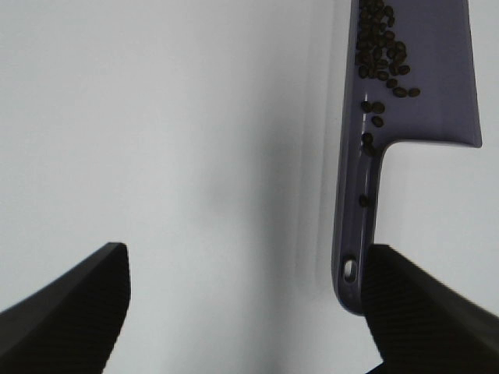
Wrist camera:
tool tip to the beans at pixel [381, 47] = 27.2 centimeters
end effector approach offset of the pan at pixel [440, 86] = 22.9 centimeters
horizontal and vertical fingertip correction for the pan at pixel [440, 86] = Right: 16.7 centimeters, then up: 2.2 centimeters
